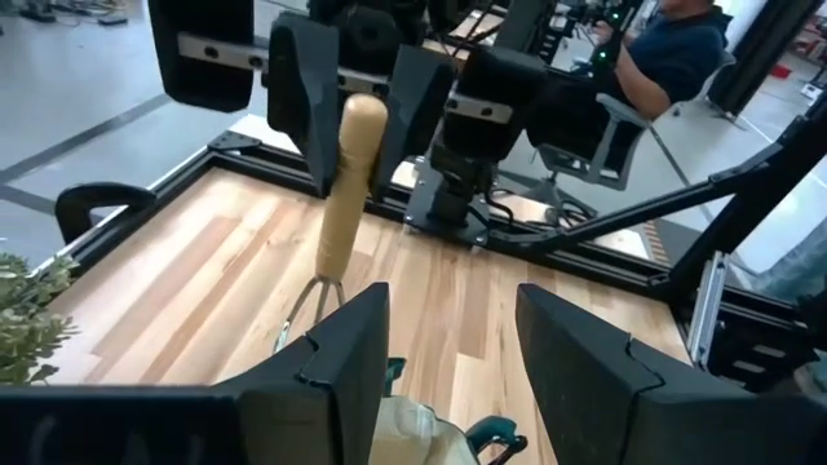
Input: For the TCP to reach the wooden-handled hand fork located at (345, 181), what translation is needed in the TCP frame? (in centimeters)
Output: left: 3.9 centimeters; up: 1.8 centimeters; forward: 7.2 centimeters
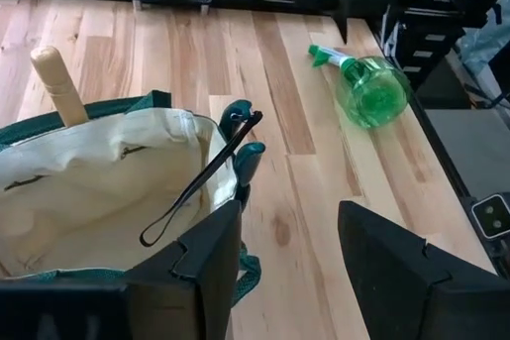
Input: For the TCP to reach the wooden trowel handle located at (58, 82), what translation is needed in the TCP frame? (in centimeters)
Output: left: 13.9 centimeters; up: 3.5 centimeters; forward: 11.0 centimeters
